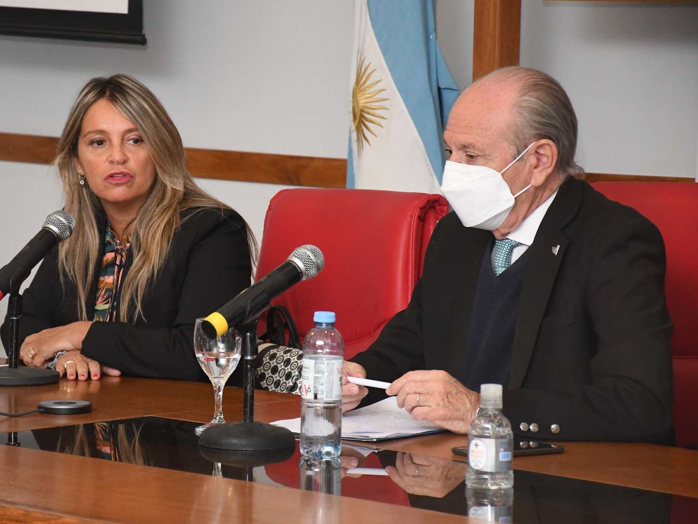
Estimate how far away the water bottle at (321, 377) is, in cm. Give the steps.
Edges: (324, 311), (319, 459)
Actual size ≈ 21.8 cm
Size in the image = sqrt((324 - 319)^2 + (459 - 311)^2) = 148 px
Focal length ≈ 3930 px
Depth = focal length * actual size / size in the image = 3930 * 21.8 / 148 = 578.9 cm
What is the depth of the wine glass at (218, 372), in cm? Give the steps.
Edges: (200, 318), (200, 435)
Actual size ≈ 17.9 cm
Size in the image = 435 - 318 = 117 px
Depth = focal length * actual size / size in the image = 3930 * 17.9 / 117 = 601.3 cm
